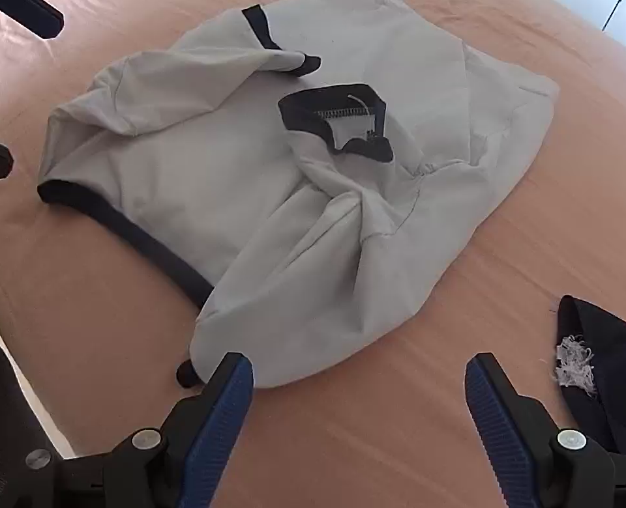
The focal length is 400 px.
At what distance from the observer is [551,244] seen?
0.756ft

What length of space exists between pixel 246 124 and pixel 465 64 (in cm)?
26.2

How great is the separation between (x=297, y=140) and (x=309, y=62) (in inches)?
3.77

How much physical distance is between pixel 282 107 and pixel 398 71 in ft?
0.480

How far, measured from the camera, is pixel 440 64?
35.1 cm

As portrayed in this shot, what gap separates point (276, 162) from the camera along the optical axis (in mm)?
232

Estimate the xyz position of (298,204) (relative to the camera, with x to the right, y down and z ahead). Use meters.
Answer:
(-0.008, -0.026, 0.207)

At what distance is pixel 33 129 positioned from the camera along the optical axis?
22.8 cm

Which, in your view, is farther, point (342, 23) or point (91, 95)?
point (342, 23)

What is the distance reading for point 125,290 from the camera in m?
0.182

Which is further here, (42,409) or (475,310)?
(475,310)

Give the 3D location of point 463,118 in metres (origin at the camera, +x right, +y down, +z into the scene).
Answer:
(0.118, -0.108, 0.287)

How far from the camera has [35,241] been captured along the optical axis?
0.613 ft

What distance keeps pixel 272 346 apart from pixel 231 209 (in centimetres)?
8.0

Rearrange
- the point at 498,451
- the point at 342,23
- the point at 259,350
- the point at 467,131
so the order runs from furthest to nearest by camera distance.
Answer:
the point at 342,23 > the point at 467,131 > the point at 259,350 > the point at 498,451

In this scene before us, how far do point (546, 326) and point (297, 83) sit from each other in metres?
0.242

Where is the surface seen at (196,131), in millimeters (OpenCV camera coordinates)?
(-76, -78, 239)

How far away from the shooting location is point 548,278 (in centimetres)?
21.3

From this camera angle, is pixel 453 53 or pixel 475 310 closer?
pixel 475 310

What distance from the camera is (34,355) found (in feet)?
0.505

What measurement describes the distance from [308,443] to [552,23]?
0.886 m

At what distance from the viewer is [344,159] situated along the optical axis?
0.232 m

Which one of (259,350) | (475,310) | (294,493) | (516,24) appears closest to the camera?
(294,493)
